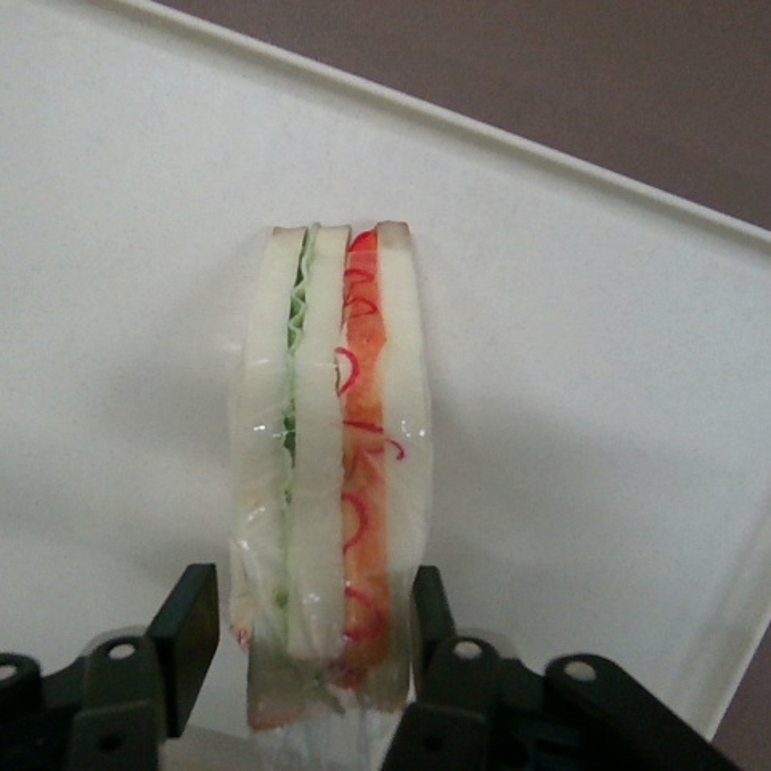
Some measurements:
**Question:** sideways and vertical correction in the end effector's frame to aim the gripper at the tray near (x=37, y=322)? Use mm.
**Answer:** left by 101 / up by 68

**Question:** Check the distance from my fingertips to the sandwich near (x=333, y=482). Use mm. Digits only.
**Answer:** 34

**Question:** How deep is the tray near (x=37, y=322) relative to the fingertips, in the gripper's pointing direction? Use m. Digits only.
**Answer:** 0.066

